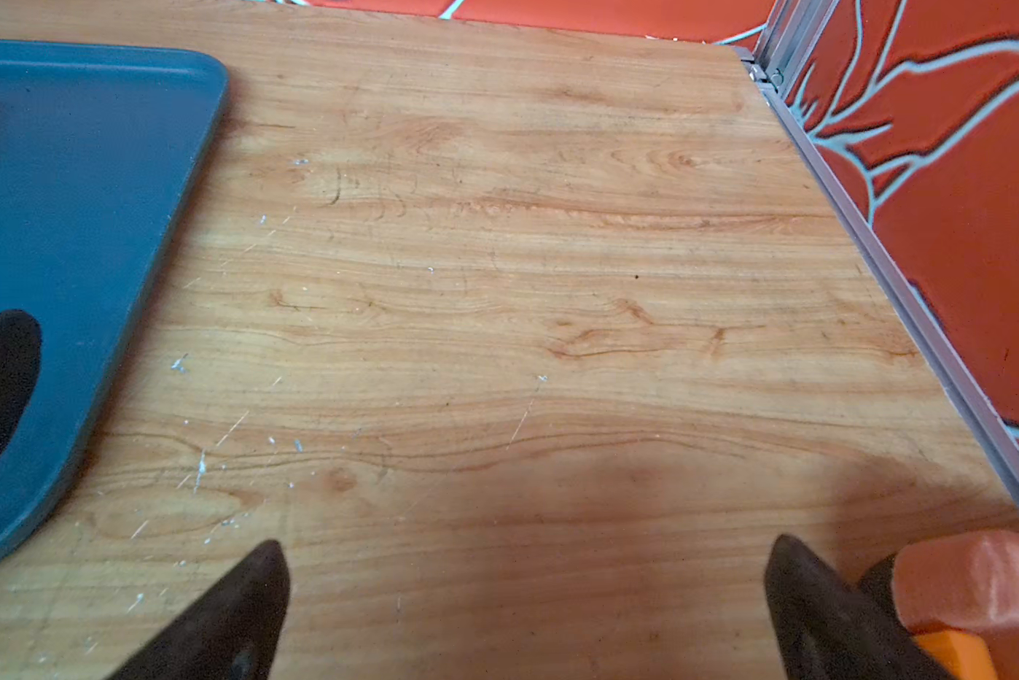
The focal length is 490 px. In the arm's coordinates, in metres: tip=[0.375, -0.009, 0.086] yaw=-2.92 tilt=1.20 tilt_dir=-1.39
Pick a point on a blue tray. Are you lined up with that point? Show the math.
Blue tray: at (36, 227)
Spot straight below the gripper: (501, 634)
Gap right in the picture ≈ -0.210 m
Gap up in the picture ≈ 0.131 m
Picture right, in the arm's axes = (cos(yaw), sin(yaw)) = (cos(-2.92), sin(-2.92)) = (-0.976, -0.220)
Picture up, in the arm's axes = (-sin(yaw), cos(yaw)) = (0.220, -0.976)
Move = gap right × picture right + gap up × picture up = -0.210 × (-0.976, -0.220) + 0.131 × (0.220, -0.976) = (0.234, -0.082) m
Target = tip + move = (0.375, -0.009) + (0.234, -0.082) = (0.609, -0.091) m
Length of the move = √(0.234² + (-0.082)²) = 0.248 m
Lined up (within 0.02 m)? 0.248 ≥ 0.02, so no
